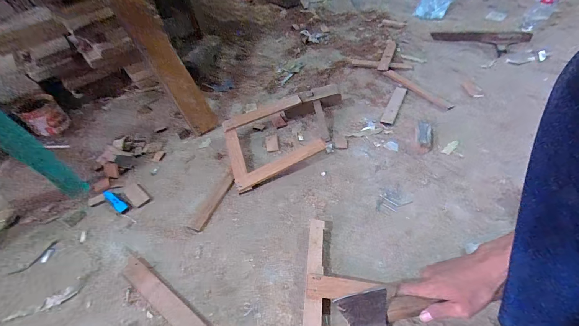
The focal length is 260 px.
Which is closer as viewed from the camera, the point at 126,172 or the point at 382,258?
the point at 382,258

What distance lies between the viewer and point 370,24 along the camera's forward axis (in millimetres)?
1323

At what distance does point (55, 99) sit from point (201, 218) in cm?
68.2

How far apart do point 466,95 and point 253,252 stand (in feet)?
2.739

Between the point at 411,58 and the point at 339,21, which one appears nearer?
the point at 411,58

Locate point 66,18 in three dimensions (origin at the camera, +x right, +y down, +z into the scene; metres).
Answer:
(-0.674, -0.434, 0.789)

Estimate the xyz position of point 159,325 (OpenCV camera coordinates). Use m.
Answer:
(-0.228, 0.284, 0.458)

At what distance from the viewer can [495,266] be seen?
366mm

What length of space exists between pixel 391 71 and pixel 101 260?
3.475 ft

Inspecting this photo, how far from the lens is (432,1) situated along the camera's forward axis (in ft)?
4.275

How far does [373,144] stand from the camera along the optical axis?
755mm

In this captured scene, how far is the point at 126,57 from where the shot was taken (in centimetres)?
94.2

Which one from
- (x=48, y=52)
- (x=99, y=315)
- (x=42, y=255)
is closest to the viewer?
(x=99, y=315)

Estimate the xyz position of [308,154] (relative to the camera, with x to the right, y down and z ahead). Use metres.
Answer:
(0.049, -0.022, 0.685)

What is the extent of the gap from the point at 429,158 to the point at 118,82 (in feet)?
3.611

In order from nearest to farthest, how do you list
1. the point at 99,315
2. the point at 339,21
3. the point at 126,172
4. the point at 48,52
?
the point at 99,315
the point at 126,172
the point at 48,52
the point at 339,21

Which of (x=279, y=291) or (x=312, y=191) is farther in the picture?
(x=312, y=191)

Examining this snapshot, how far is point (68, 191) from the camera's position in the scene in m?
0.673

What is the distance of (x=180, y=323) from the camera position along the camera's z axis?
45.6 centimetres

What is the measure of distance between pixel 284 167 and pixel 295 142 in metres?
0.136

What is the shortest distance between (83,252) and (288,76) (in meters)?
0.845

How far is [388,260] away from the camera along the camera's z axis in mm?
520

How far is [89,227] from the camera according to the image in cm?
60.4
